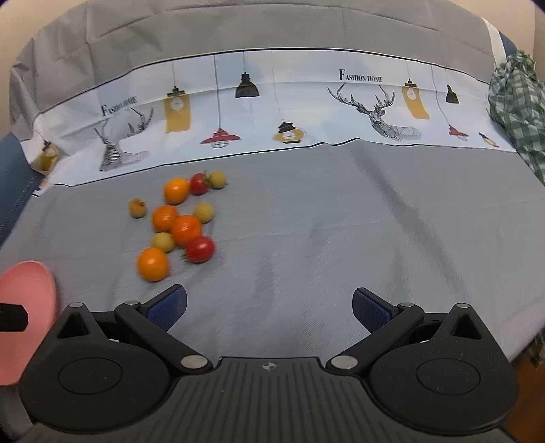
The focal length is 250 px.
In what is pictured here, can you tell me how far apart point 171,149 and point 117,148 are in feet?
0.464

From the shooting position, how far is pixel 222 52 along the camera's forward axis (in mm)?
473

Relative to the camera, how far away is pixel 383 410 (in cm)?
3.9

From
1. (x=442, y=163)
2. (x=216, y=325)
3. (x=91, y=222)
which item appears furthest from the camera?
(x=442, y=163)

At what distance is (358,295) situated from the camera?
123 millimetres

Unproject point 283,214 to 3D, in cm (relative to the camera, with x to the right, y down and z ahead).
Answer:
(1.7, -1.8, 33.0)

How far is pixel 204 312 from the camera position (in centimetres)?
23.6

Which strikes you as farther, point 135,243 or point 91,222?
point 91,222

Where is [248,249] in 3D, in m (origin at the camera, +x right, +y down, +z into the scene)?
(-0.025, 0.024, 0.292)

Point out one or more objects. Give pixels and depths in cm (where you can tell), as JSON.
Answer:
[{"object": "grey cloth", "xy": [340, 221], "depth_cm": 31.6}, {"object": "green checked cloth", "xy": [518, 102]}]

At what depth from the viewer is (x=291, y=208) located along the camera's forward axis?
0.338 m

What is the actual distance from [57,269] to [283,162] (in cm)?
40.4

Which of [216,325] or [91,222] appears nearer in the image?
[216,325]

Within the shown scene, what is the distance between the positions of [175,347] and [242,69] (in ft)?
1.985

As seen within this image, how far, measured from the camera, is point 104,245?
30.6 centimetres

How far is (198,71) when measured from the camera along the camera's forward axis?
0.482 m

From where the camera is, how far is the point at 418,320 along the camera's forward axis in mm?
74

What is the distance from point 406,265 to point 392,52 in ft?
1.988
